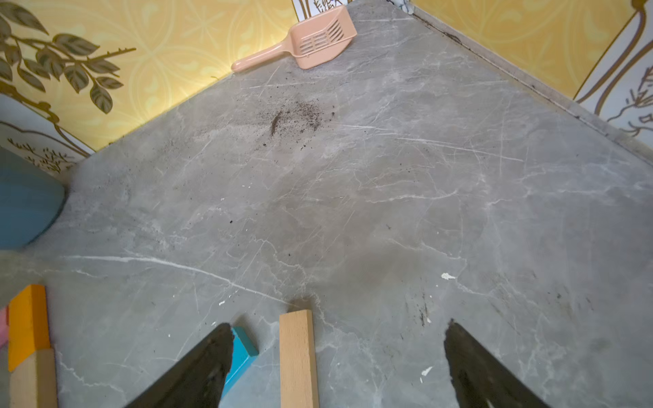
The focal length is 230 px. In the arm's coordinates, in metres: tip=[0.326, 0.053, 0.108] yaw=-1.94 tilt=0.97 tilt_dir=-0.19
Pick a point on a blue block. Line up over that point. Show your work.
Blue block: at (246, 353)
Going straight down, the gripper lands at: (366, 336)
Error right in the picture: about -0.098 m
Error up in the picture: about -0.013 m
Picture right, in the arm's axes = (cos(yaw), sin(yaw)) = (cos(-1.94), sin(-1.94)) = (-0.361, -0.933)
Picture up, in the arm's axes = (-sin(yaw), cos(yaw)) = (0.933, -0.361)
Move = error right * picture right + error up * picture up = -0.098 * (-0.361, -0.933) + (-0.013) * (0.933, -0.361) = (0.023, 0.096) m
New position = tip + move = (0.326, 0.053) + (0.023, 0.096) = (0.349, 0.149) m
Length of the move = sqrt(0.023^2 + 0.096^2) = 0.099 m
Lined up to begin with (within 0.02 m)? 0.099 >= 0.02, so no
